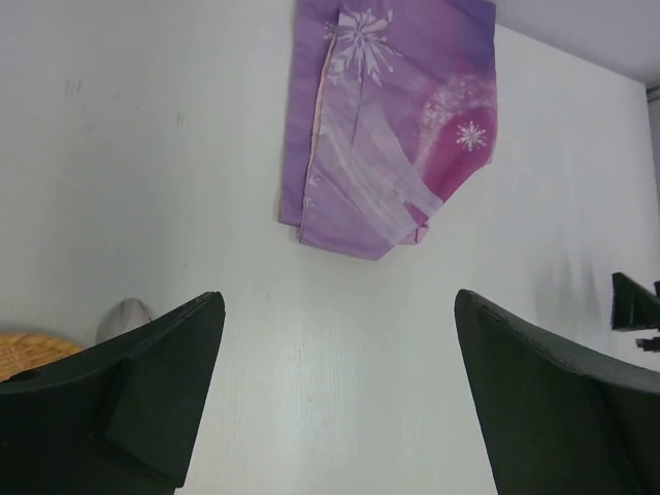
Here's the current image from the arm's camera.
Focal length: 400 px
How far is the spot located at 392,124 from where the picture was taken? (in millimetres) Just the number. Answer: 507
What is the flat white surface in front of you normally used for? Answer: It is a tabletop, normally used for resting things on.
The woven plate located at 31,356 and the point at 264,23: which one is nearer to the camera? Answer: woven plate located at 31,356
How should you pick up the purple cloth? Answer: Pinch a raised fold or loose edge between your fingers and lift it gently.
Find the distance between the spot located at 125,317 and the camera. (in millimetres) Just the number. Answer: 358
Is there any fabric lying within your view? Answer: Yes, there is.
